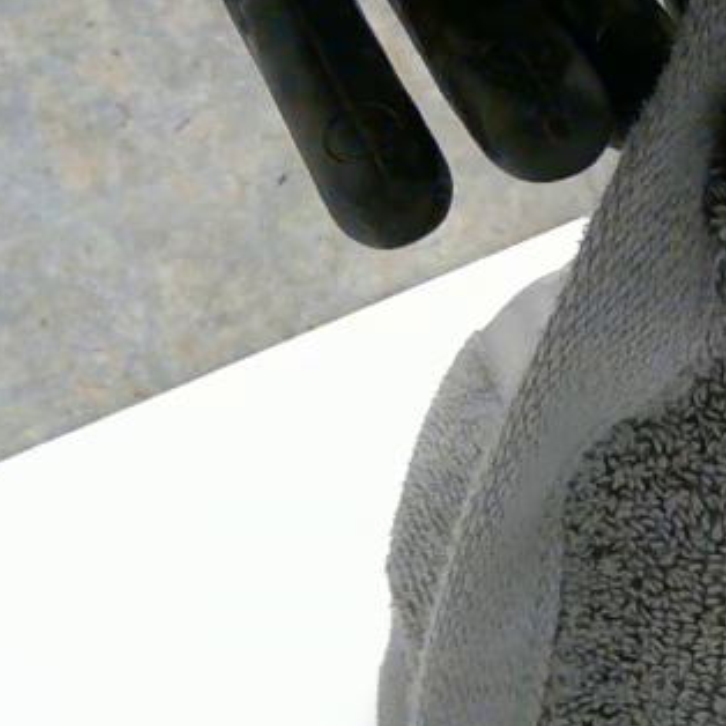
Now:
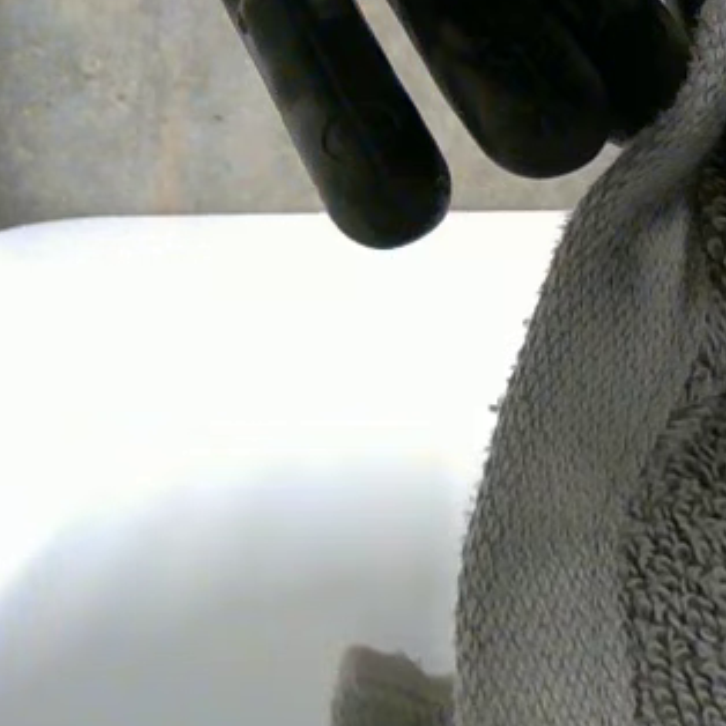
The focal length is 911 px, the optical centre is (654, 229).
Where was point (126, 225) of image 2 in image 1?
out of view
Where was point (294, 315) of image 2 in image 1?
[14, 575]
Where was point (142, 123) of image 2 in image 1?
out of view
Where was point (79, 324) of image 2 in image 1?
out of view
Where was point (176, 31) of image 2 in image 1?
out of view
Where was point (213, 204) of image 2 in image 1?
out of view
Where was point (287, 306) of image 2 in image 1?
[8, 567]
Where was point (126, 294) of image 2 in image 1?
out of view
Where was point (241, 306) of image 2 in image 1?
out of view
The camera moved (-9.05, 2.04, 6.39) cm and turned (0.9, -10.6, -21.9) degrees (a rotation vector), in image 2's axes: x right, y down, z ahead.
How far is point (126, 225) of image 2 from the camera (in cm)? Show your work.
Same point in image 1: out of view, so can't triangulate
Depth by eye ≈ 49.2 cm
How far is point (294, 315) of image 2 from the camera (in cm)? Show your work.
Same point in image 1: (14, 575)
Lens distortion: too large to triangulate
Depth by eye ≈ 36.3 cm
